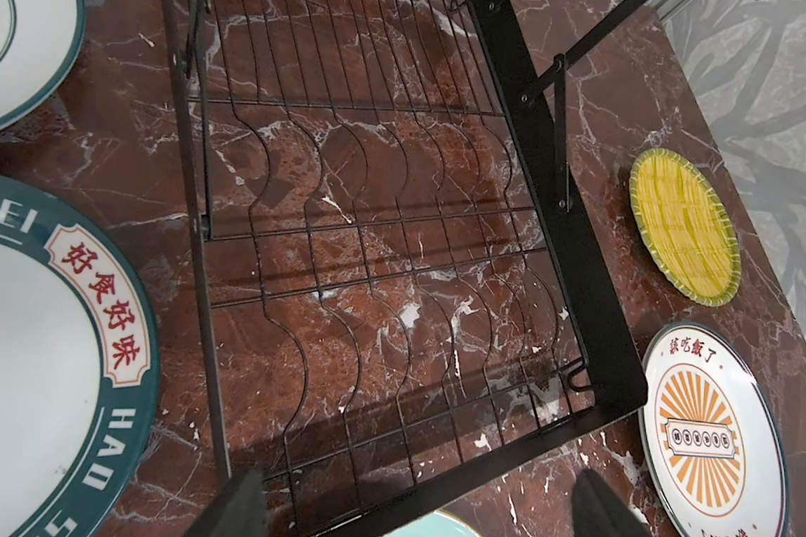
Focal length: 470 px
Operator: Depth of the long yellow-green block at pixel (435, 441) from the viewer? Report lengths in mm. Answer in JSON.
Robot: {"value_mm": null}
Operator: Locate the dish rack and estimate the distance from the camera (mm). Answer in JSON.
Robot: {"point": [589, 286], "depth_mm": 380}
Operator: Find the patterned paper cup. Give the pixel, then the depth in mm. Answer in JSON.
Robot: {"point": null, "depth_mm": null}
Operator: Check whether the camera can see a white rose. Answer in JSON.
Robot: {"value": false}
